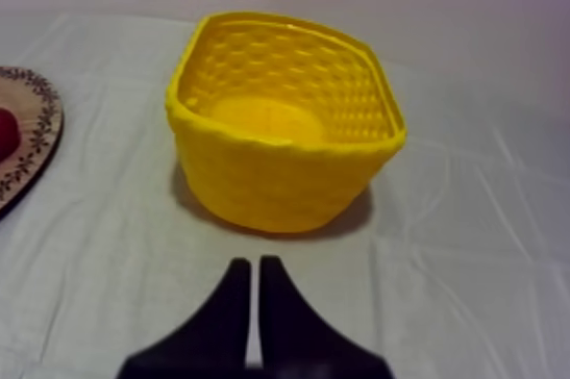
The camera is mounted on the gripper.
**Question:** Could a parallel gripper set to 32cm close around the yellow basket?
**Answer:** Yes.

